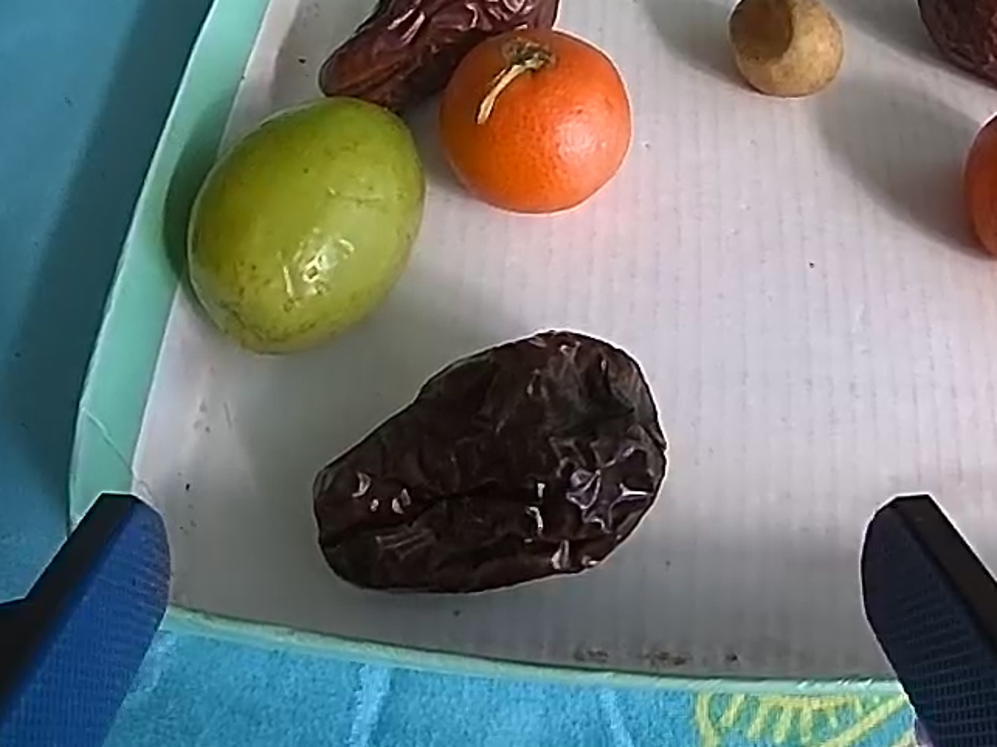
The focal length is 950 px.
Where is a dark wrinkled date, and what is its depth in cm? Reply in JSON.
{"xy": [526, 457], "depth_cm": 13.3}
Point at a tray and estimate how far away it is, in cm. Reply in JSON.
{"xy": [819, 326], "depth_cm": 17.4}
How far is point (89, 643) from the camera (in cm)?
8.3
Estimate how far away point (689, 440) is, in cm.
16.4
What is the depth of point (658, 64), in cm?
20.8
